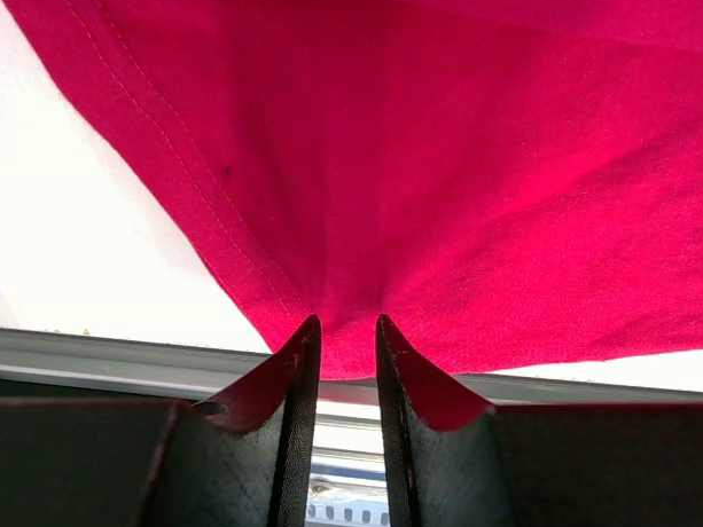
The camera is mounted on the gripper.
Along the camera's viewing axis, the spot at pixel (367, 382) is 192 millimeters out.
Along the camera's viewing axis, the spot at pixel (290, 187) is 133 millimeters out.
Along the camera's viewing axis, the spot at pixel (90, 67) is 115 millimeters out.
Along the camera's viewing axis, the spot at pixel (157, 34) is 108 millimeters out.
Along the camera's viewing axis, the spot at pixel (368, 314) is 159 millimeters out.
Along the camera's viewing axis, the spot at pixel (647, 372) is 165 millimeters out.
